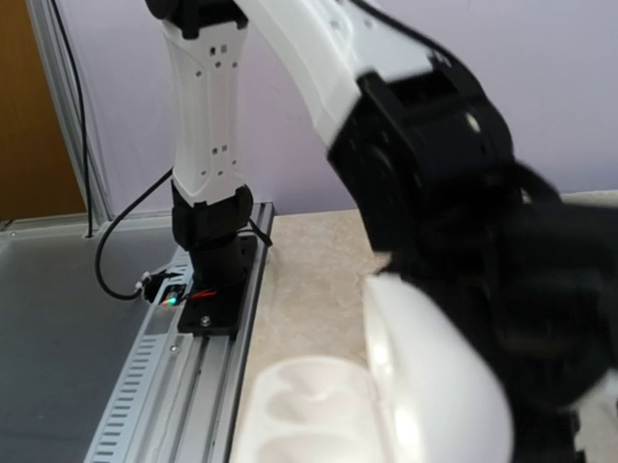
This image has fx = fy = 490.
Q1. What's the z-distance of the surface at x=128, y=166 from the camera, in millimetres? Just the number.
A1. 780

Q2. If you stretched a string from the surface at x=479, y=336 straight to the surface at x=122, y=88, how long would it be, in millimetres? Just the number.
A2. 664

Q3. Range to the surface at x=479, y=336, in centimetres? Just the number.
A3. 22.8

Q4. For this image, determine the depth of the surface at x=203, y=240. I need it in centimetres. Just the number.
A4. 55.0

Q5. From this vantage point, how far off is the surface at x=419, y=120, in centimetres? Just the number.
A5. 21.2

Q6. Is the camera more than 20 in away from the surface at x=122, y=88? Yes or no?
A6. yes

